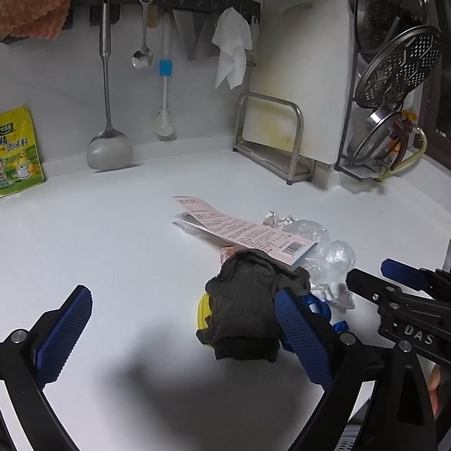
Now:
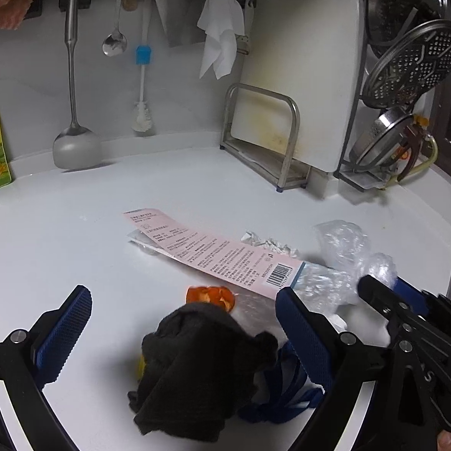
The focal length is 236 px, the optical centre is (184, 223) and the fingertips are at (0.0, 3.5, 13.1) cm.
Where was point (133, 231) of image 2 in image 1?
[179, 213]
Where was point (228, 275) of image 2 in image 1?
[251, 245]
